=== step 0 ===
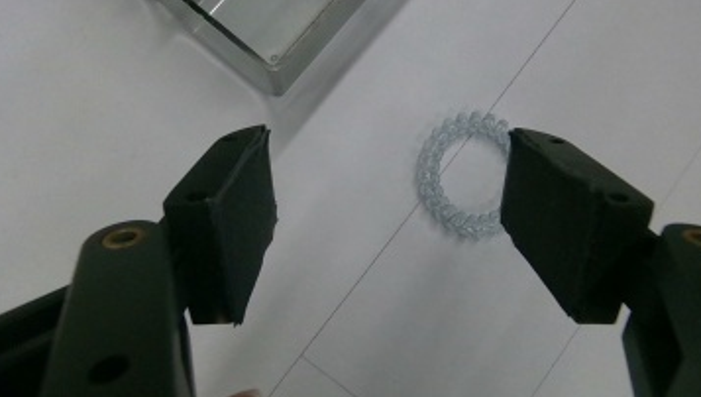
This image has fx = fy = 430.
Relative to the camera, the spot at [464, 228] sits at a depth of 0.18 meters.
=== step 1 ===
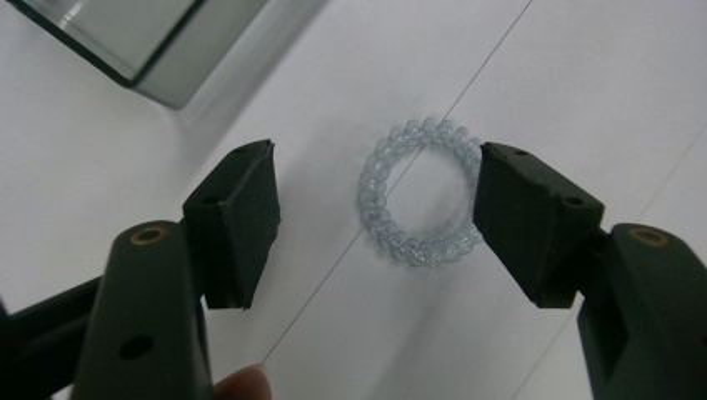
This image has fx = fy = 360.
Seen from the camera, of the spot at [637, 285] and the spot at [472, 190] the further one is the spot at [472, 190].
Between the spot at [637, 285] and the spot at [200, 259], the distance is 0.08 meters.
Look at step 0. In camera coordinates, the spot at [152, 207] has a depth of 0.17 meters.
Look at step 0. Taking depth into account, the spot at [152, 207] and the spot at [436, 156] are 0.12 meters apart.
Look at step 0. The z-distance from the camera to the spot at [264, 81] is 0.16 meters.
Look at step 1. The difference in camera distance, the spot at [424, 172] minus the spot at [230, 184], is 0.05 meters.
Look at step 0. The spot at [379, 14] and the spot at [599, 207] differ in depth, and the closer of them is the spot at [599, 207].
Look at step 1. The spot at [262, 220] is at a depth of 0.10 meters.
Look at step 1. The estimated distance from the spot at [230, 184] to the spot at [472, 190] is 0.09 meters.
